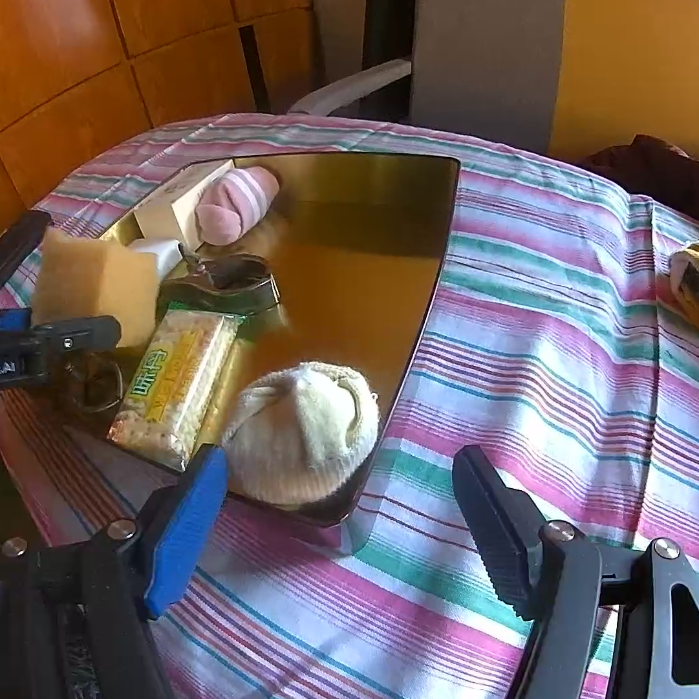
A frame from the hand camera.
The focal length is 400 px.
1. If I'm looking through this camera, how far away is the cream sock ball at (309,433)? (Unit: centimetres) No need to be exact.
It's 12 centimetres away.
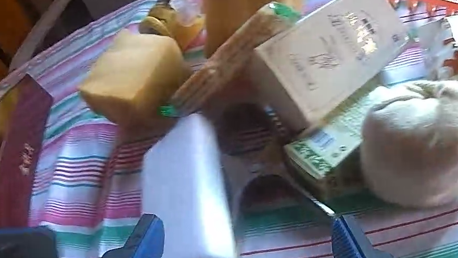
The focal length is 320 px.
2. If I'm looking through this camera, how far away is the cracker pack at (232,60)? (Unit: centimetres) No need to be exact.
It's 20 centimetres away.
